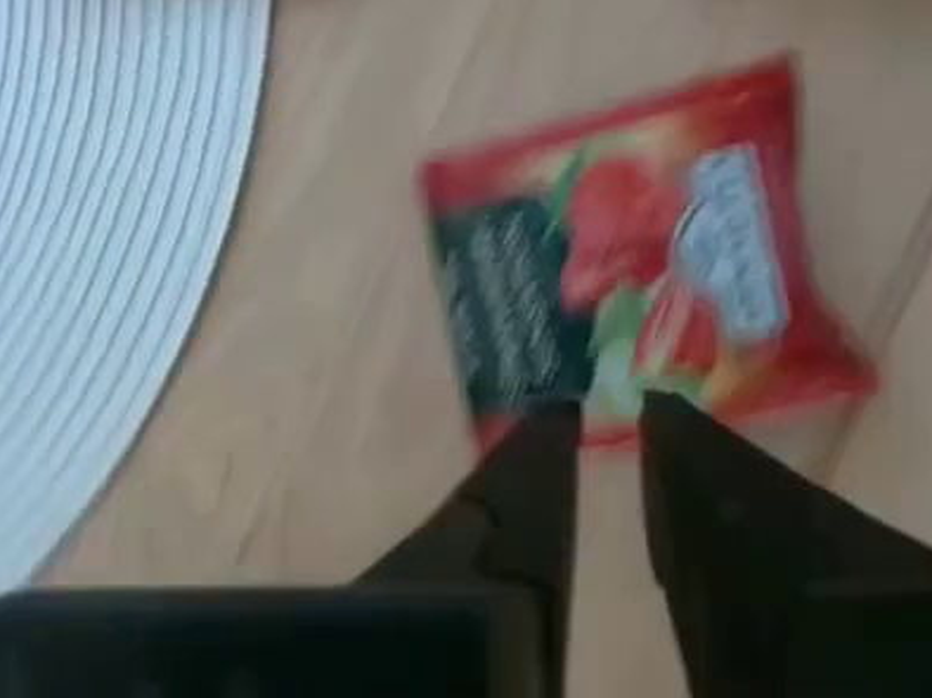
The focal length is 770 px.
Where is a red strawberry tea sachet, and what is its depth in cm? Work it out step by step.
Pixel: (620, 244)
Endpoints: (450, 327), (804, 231)
Size in pixels = √((804 − 450)² + (327 − 231)²) = 367 px
Real size ≈ 6.8 cm
Distance = focal length × real size / size in pixels = 770 × 6.8 / 367 = 14.3 cm
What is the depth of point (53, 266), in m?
0.17
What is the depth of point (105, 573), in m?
0.17
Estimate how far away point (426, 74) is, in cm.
16.0
